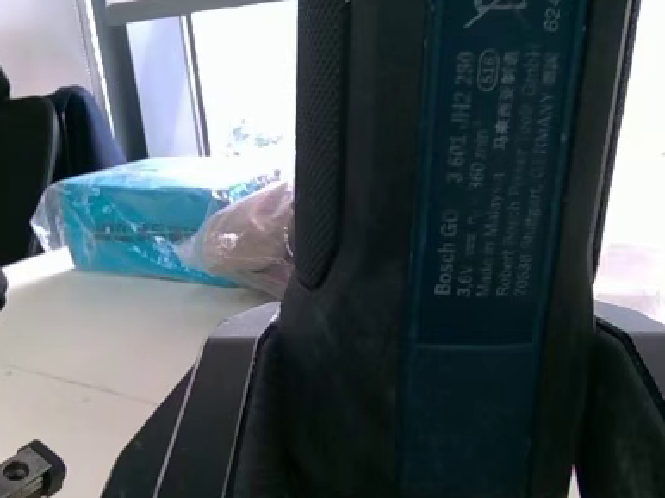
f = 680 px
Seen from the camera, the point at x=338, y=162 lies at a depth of 6.7 centimeters.
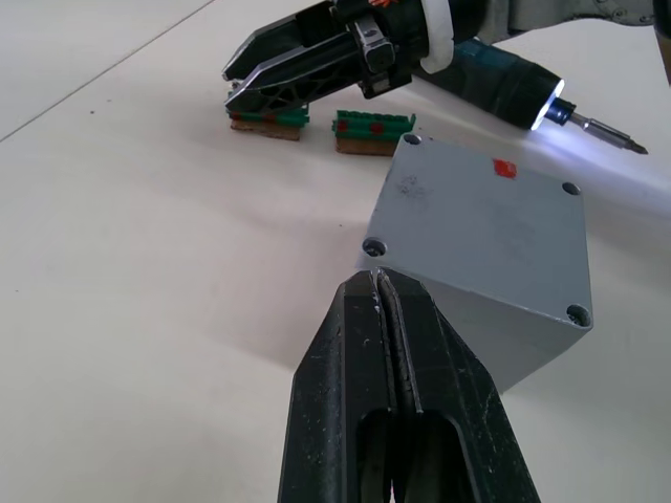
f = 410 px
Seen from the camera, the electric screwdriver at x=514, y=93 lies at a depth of 27.4 centimeters.
